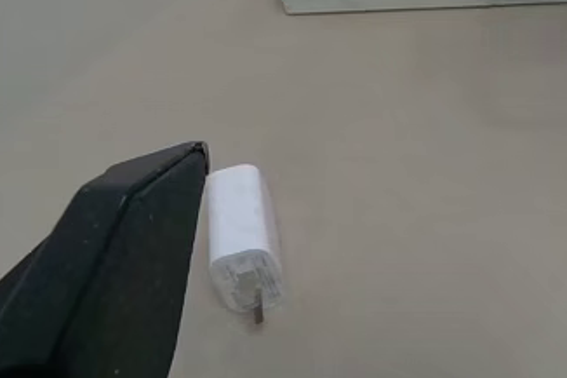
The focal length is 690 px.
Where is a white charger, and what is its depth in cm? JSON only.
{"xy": [247, 274], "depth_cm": 26.3}
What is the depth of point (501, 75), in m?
0.359
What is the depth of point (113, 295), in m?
0.068
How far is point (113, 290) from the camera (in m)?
0.068
